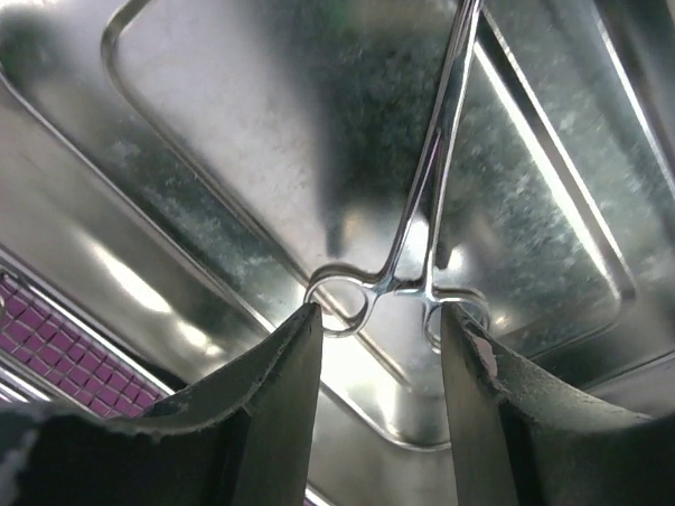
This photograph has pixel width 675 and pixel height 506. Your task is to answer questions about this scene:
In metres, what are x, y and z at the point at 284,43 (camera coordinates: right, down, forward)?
(-0.014, -0.058, 0.136)

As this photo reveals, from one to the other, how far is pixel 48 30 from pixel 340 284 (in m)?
0.117

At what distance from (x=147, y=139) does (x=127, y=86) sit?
0.053ft

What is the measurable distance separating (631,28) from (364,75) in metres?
0.074

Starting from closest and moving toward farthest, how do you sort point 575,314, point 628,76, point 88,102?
point 628,76
point 88,102
point 575,314

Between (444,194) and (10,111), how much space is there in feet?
0.439

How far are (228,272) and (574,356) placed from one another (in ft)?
0.455

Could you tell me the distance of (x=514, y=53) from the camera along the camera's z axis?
0.424ft

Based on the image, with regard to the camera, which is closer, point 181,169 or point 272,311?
point 181,169

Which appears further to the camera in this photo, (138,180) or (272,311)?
(272,311)

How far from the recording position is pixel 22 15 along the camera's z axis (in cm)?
14.1

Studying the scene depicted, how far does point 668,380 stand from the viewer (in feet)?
0.575

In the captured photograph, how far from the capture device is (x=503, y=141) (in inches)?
5.62

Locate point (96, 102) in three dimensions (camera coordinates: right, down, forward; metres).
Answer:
(-0.072, -0.046, 0.153)

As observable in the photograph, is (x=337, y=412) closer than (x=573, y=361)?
No

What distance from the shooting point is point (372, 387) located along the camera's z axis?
8.17 inches

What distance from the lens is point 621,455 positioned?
0.041 meters

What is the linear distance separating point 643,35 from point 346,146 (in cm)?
8.8

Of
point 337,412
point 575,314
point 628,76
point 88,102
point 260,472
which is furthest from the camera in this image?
point 337,412

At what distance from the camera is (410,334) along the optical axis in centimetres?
18.8

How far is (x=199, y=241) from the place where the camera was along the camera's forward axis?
0.176 meters

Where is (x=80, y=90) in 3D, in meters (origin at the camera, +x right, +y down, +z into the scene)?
(-0.077, -0.049, 0.152)

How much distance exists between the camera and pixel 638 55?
0.124 meters
